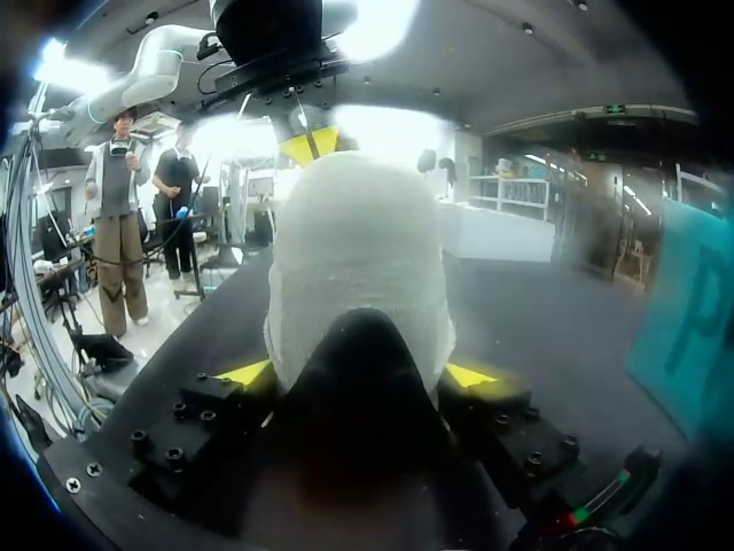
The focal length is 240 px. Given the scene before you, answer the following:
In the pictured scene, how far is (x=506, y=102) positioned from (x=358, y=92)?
112.82 inches

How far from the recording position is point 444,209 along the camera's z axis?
491mm

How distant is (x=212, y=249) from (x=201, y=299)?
2.146m

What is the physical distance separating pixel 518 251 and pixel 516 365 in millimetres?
403

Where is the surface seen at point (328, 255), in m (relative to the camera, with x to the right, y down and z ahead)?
(-0.010, -0.008, 0.078)

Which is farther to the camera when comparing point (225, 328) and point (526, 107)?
point (526, 107)

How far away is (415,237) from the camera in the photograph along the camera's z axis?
0.262ft

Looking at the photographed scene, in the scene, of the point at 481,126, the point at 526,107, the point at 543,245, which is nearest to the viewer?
the point at 543,245

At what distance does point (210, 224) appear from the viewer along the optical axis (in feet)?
8.363

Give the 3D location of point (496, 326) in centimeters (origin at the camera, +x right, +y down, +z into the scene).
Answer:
(12.9, 4.5, 20.0)

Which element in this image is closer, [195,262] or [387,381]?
[387,381]

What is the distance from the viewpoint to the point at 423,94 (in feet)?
12.856

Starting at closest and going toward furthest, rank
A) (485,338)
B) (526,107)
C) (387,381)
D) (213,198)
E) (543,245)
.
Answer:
(387,381), (485,338), (543,245), (213,198), (526,107)

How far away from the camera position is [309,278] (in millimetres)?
78

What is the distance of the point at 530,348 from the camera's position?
0.162m

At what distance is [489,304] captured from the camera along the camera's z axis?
0.243 m

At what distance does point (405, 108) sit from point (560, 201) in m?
3.495

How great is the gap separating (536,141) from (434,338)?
17.907 ft

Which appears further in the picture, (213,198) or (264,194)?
(264,194)

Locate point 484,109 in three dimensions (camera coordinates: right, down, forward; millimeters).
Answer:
(2517, -3388, 3491)

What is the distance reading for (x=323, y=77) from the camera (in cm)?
13.5

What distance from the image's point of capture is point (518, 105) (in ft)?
8.677

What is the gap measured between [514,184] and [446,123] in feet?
7.303
